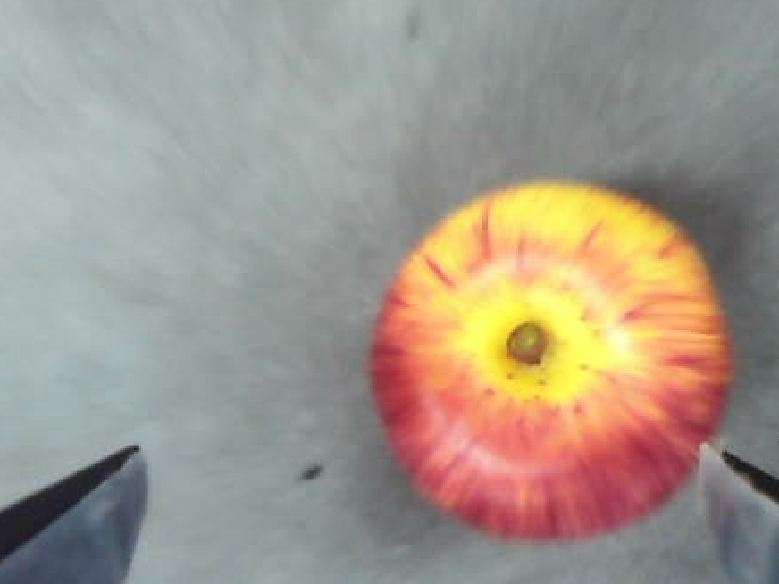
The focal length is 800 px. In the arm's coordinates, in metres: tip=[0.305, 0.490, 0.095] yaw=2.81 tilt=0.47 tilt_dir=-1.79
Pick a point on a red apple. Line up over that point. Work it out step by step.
Red apple: at (549, 356)
Spot straight below the gripper: (436, 461)
Error right in the picture ≈ 0.020 m
Error up in the picture ≈ 0.019 m
Picture right, in the arm's axes = (cos(yaw), sin(yaw)) = (cos(2.81), sin(2.81)) = (-0.946, 0.326)
Picture up, in the arm's axes = (-sin(yaw), cos(yaw)) = (-0.326, -0.946)
Move = error right · picture right + error up · picture up = 0.020 · (-0.946, 0.326) + 0.019 · (-0.326, -0.946) = (-0.025, -0.011) m
Target = tip + move = (0.305, 0.490) + (-0.025, -0.011) = (0.280, 0.479) m
Distance to move = √((-0.025)² + (-0.011)²) = 0.027 m
Already lined up (within 0.02 m)? 0.027 ≥ 0.02, so no
